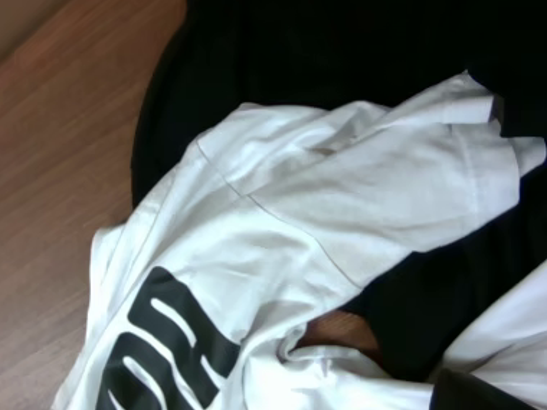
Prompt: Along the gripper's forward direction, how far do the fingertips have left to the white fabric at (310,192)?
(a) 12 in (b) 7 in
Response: (b)

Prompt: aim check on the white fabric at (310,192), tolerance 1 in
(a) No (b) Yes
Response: (a)

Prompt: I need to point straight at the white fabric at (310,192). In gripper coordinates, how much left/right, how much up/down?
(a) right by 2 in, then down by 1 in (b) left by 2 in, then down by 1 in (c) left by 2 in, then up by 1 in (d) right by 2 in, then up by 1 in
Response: (a)

